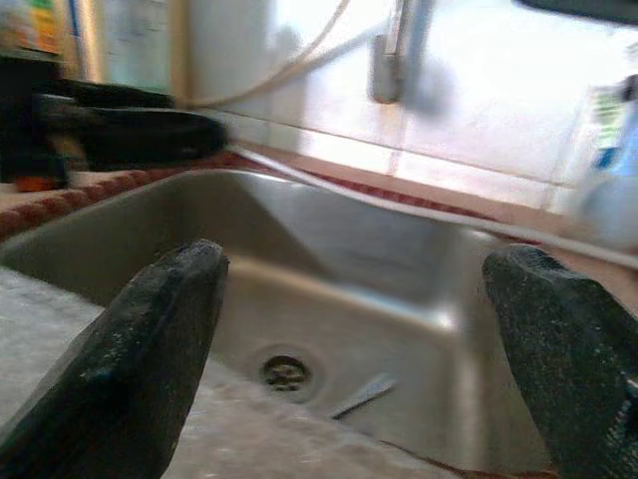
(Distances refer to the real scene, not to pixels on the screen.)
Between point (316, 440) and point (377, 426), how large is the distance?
0.247 meters

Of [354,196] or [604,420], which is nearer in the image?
[604,420]

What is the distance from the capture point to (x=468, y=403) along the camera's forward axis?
0.375 metres

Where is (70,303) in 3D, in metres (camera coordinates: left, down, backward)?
(0.116, 0.033, -0.187)

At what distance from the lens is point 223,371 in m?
0.163

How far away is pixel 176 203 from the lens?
459mm

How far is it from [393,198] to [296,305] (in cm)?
17.5

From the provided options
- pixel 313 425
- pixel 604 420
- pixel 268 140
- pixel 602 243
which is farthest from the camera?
pixel 268 140

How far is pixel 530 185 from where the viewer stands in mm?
478

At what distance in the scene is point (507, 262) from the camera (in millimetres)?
92

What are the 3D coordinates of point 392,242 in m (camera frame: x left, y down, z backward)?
(-0.086, 0.011, -0.468)

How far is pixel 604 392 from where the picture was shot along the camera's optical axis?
6.2cm

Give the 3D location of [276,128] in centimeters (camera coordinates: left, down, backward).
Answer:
(5.7, -14.5, -55.5)

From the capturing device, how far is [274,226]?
514mm

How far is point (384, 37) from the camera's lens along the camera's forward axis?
16.20 inches

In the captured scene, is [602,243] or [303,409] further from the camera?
[602,243]

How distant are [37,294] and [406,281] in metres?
0.377

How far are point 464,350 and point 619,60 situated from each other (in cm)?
33.7

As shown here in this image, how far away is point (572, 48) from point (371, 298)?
0.348 metres

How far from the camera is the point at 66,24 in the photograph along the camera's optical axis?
0.399 m

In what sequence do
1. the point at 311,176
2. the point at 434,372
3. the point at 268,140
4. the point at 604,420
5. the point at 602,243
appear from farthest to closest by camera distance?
the point at 268,140
the point at 311,176
the point at 434,372
the point at 602,243
the point at 604,420

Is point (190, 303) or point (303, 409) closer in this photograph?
point (190, 303)

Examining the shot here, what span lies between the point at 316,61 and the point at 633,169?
1.167 feet
